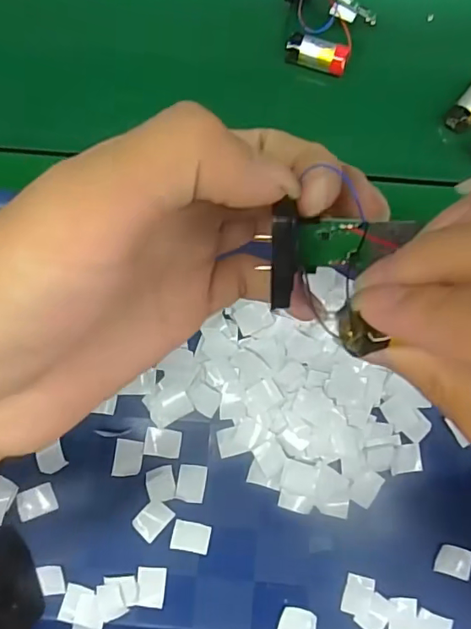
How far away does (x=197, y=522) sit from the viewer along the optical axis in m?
0.276

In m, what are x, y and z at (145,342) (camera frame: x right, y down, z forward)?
(-0.029, 0.009, 0.166)

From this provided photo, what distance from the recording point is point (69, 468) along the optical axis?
281mm

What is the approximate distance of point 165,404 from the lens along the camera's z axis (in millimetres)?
281

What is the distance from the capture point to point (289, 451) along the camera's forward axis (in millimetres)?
276

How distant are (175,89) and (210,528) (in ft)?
1.205

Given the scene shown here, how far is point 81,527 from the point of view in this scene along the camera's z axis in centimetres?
27.8

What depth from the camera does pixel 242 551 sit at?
0.274 meters

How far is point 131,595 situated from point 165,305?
0.189 m

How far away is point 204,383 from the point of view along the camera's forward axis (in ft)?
0.926

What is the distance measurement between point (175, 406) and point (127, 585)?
0.321 feet

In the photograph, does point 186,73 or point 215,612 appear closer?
point 215,612

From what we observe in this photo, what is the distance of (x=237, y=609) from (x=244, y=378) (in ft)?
0.405

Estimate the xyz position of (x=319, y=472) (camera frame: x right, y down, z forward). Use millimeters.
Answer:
(46, 86, 274)

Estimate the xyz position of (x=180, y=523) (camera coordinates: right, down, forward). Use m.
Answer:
(-0.030, 0.114, 0.276)

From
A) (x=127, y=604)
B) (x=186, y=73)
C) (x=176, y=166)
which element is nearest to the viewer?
(x=176, y=166)

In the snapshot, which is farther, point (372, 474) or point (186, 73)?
point (186, 73)

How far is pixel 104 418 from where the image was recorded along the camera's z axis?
11.02 inches

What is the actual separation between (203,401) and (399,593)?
0.149m

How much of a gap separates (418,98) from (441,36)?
3.9cm

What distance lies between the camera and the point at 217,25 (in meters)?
0.446

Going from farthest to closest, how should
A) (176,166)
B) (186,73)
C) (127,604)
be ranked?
1. (186,73)
2. (127,604)
3. (176,166)
